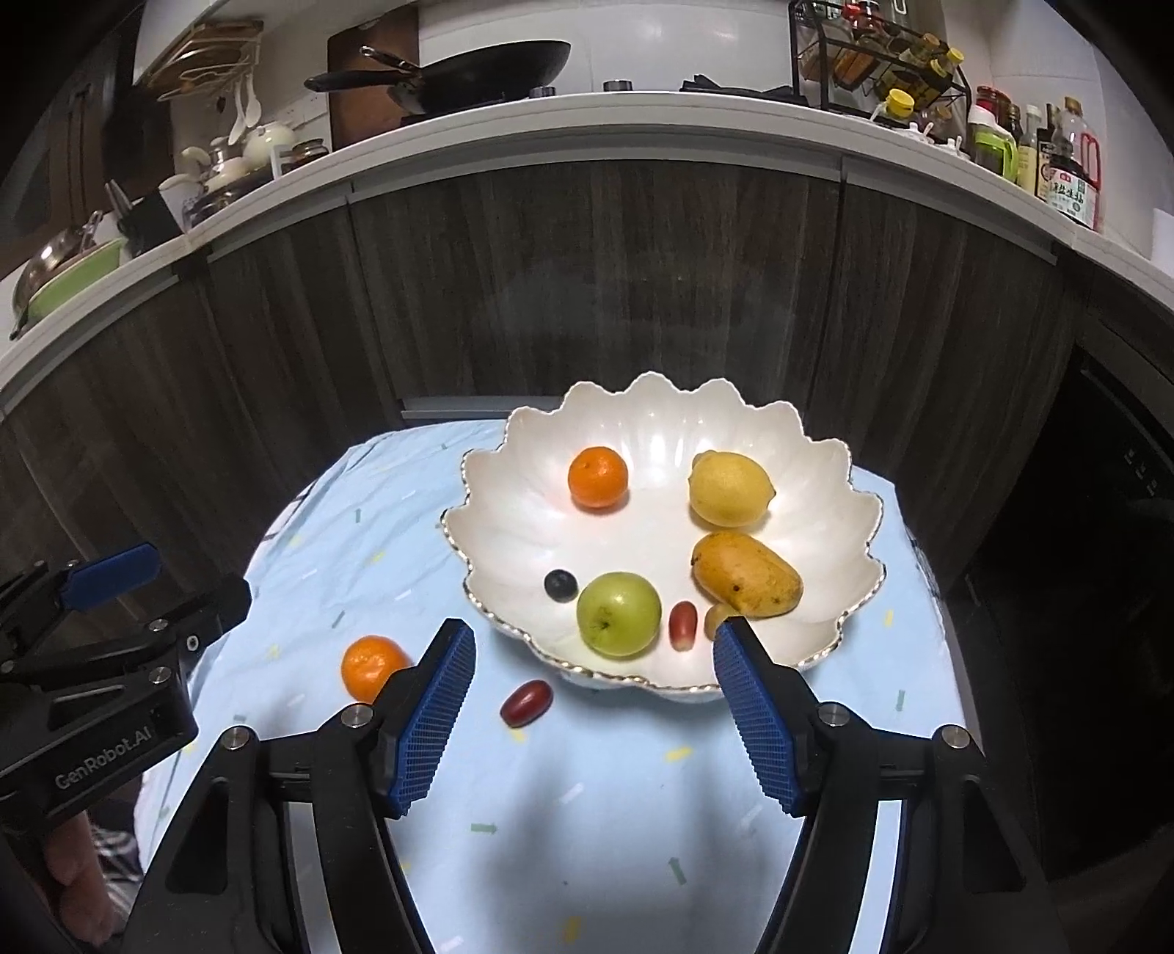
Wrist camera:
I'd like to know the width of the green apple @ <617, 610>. Roughly 46 millimetres
